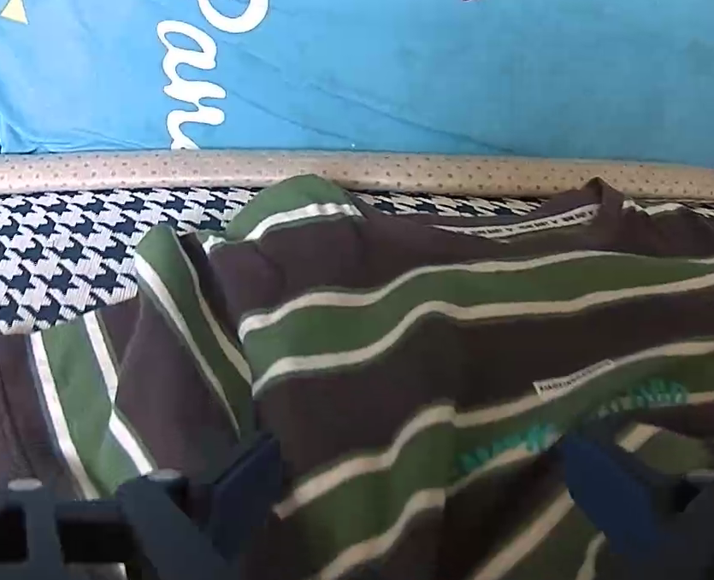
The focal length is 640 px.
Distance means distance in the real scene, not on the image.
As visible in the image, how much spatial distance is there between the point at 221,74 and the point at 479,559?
1.023 ft

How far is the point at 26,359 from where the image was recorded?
0.261 m

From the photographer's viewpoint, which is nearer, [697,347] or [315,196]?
[697,347]

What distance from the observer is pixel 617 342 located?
286mm

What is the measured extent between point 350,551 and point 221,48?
11.89 inches

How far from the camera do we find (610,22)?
386 millimetres

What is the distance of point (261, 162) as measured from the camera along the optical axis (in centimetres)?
38.1

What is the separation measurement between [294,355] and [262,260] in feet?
0.188

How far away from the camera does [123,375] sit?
0.246 meters

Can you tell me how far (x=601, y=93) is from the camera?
15.93 inches

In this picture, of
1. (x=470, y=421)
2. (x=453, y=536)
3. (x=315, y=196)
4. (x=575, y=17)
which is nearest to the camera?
(x=453, y=536)

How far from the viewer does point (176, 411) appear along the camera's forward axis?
22.9 cm

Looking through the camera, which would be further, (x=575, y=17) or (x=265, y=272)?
(x=575, y=17)

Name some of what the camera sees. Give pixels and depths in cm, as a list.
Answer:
- blue backrest [374, 47]: 37.8 cm
- striped shirt [504, 337]: 28.8 cm

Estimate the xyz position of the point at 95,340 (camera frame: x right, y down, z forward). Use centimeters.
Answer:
(-12.0, 2.3, 27.5)

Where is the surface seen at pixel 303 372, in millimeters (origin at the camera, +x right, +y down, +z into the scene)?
(-22, 33, 254)

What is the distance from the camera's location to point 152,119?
0.382m

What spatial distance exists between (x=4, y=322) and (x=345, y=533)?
7.82 inches
